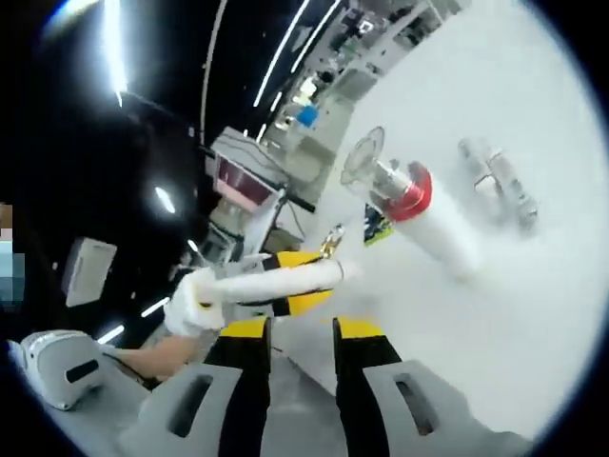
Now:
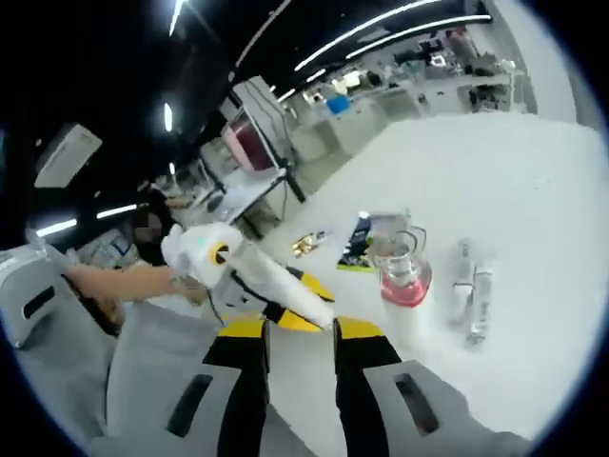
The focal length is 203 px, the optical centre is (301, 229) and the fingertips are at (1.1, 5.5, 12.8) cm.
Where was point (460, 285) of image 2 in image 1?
[479, 182]
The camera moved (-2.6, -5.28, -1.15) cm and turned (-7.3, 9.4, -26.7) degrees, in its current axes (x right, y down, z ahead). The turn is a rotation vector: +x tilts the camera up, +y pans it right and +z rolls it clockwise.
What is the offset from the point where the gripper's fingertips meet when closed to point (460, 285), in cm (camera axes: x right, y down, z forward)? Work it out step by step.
Same point in image 1: (479, 182)
Lens distortion: too large to triangulate
Depth by eye ≈ 18.7 cm
Right of the camera ≈ 19.8 cm
Down from the camera ≈ 6.9 cm
From the fingertips = (right, down, depth) − fingertips = (19.8, 6.9, 18.7) − (1.1, 5.5, 12.8) = (18.7, 1.4, 5.9) cm
Between the fingers? no
